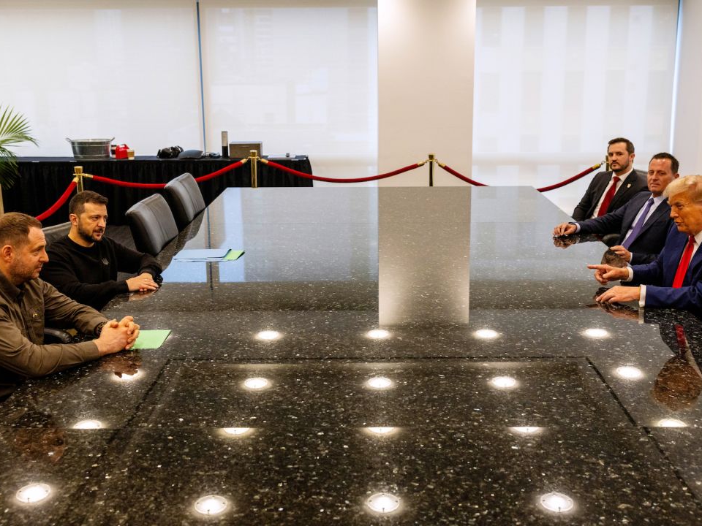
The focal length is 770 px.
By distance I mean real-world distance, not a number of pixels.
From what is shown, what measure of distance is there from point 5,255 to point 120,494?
1.21m

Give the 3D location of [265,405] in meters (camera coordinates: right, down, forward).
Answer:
(-0.16, 0.27, 1.48)

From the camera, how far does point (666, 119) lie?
825 centimetres

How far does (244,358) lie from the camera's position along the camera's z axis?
1.75 metres

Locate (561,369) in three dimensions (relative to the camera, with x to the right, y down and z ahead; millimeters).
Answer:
(453, 229, 1652)

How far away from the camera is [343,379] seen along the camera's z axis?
5.26 feet

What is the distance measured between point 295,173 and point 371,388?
16.7 feet

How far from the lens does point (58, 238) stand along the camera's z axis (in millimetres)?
3182

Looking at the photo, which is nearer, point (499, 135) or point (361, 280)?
point (361, 280)

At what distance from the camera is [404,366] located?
1.67 metres

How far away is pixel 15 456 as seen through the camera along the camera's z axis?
1.32 m

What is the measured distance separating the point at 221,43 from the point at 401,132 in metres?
2.24

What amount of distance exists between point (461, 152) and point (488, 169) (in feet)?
3.16

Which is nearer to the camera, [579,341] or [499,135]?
[579,341]

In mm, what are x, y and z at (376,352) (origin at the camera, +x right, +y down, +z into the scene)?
(60, 205, 1765)

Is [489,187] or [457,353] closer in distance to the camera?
[457,353]

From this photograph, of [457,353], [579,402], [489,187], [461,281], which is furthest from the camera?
[489,187]

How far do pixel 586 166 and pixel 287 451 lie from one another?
25.3ft

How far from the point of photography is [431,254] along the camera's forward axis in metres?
2.91

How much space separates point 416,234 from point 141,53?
592cm

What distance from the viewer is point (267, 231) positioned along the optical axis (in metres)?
3.53

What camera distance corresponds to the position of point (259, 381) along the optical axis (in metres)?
1.60

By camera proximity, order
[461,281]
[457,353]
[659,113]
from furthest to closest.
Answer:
[659,113] > [461,281] > [457,353]
